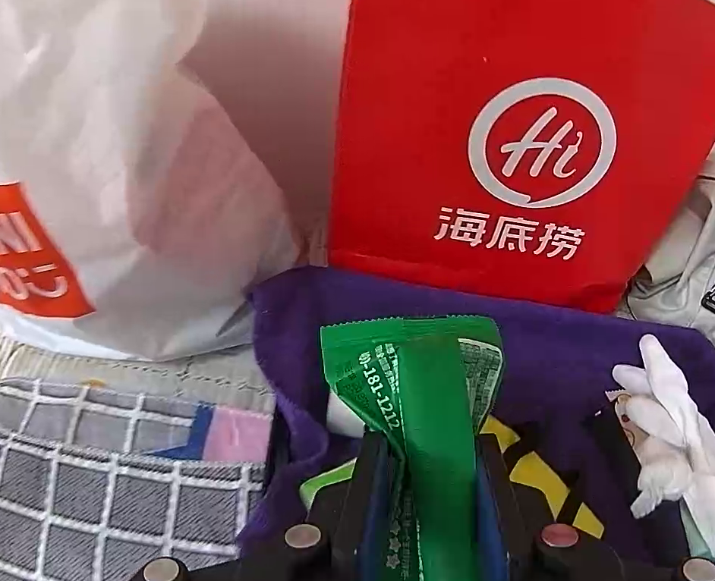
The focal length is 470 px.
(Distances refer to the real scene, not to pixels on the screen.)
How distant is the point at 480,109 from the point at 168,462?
264 millimetres

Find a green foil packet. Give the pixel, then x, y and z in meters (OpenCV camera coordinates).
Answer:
[421,485], at (0.015, 0.047, 0.106)

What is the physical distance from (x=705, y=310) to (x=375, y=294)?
27.3cm

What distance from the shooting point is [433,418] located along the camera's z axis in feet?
0.374

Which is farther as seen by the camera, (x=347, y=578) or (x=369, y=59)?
(x=369, y=59)

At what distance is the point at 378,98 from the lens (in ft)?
0.749

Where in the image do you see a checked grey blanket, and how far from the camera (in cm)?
(80,508), 22.1 cm

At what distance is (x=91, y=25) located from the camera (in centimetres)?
12.9

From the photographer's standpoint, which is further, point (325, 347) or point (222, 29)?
point (222, 29)

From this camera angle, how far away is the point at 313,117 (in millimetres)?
341

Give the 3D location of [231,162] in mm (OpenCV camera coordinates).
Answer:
(-68, -68, 238)

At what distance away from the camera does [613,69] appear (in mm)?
195

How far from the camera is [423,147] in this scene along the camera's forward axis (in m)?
0.246

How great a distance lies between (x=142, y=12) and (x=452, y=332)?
15.9cm

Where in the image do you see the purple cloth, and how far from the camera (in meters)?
(558, 341), 0.320 meters

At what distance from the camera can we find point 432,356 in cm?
12.4

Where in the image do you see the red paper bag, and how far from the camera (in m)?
(535,106), 0.218 m

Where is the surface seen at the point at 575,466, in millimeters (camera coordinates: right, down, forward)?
(140, 115, 264)

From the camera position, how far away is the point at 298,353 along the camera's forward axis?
271 millimetres

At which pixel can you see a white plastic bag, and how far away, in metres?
(80, 106), 0.145 metres

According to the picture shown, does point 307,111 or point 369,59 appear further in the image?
point 307,111

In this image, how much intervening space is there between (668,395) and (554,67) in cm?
22.5
